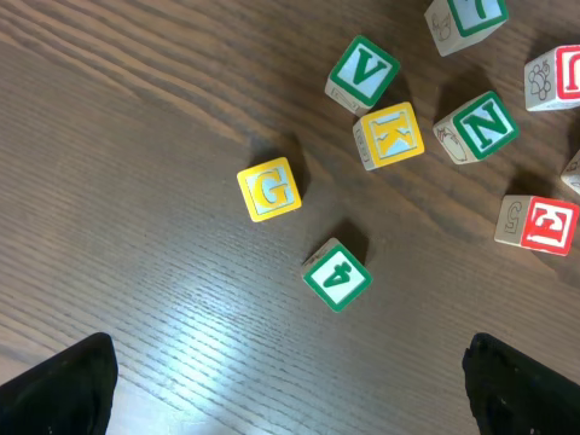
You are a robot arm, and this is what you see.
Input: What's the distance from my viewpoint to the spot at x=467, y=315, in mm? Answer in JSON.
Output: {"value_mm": 258}
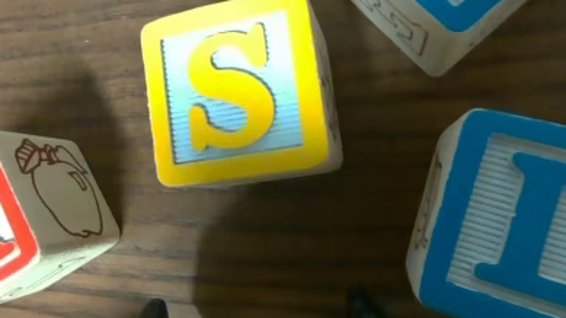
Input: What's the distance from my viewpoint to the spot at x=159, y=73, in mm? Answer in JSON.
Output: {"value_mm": 81}
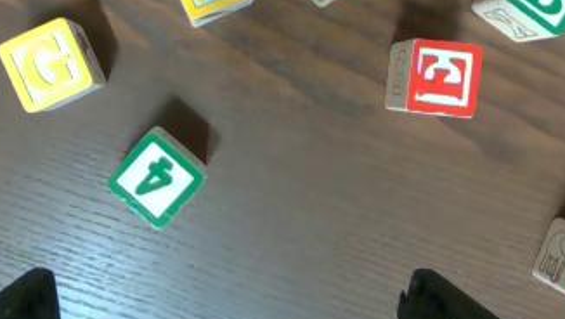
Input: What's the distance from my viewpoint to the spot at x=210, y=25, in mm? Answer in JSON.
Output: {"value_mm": 250}
